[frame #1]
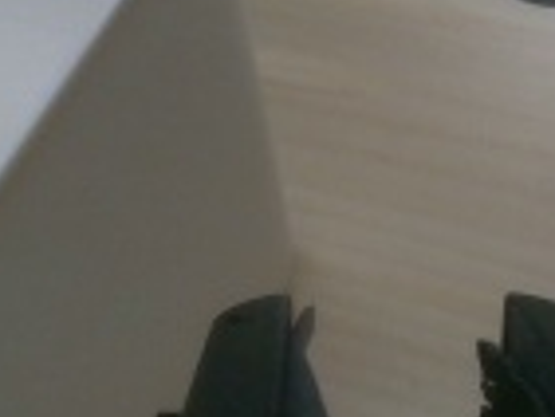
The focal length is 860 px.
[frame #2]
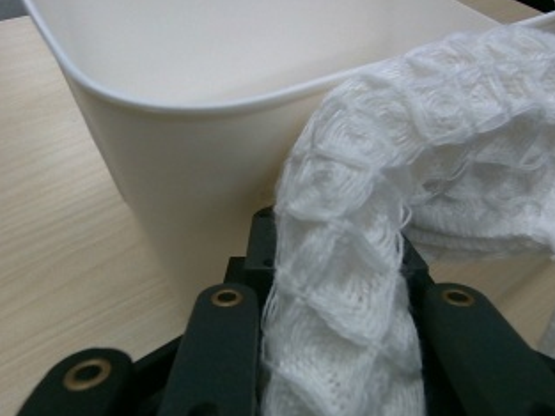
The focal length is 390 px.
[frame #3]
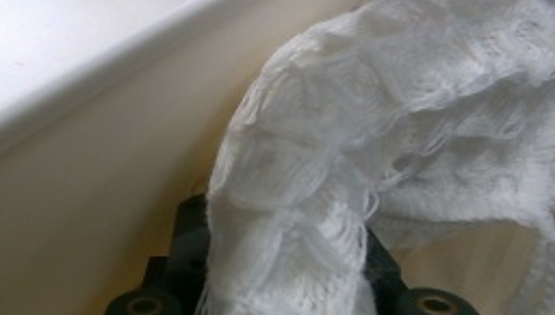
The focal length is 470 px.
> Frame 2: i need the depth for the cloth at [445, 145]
Around 7.9 cm.
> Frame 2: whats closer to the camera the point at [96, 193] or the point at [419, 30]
The point at [96, 193] is closer.
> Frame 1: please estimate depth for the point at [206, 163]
The depth is 19.7 cm.
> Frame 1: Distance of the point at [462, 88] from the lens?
Its depth is about 32.3 cm.
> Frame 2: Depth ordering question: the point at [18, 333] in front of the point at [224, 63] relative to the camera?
Yep.
